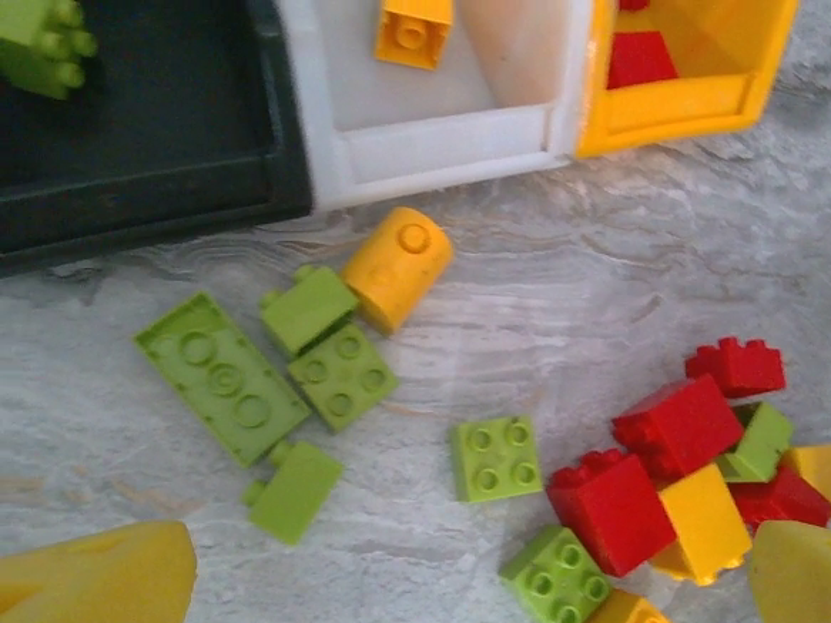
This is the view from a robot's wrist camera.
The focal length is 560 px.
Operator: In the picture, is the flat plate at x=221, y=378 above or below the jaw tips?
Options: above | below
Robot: above
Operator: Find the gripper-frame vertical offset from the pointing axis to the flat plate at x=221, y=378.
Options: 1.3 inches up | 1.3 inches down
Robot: 1.3 inches down
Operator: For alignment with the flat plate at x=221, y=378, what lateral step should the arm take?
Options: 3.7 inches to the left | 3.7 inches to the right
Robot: 3.7 inches to the left
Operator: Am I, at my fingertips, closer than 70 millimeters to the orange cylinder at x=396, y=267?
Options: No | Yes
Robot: No
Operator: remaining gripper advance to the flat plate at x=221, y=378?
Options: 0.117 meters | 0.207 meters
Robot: 0.117 meters
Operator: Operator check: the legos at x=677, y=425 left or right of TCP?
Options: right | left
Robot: right
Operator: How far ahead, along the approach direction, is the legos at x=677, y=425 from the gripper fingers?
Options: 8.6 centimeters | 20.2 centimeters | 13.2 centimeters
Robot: 13.2 centimeters
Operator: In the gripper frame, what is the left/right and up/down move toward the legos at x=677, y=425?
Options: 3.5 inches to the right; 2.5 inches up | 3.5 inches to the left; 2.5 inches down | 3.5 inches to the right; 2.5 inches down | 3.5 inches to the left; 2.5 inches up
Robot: 3.5 inches to the right; 2.5 inches down
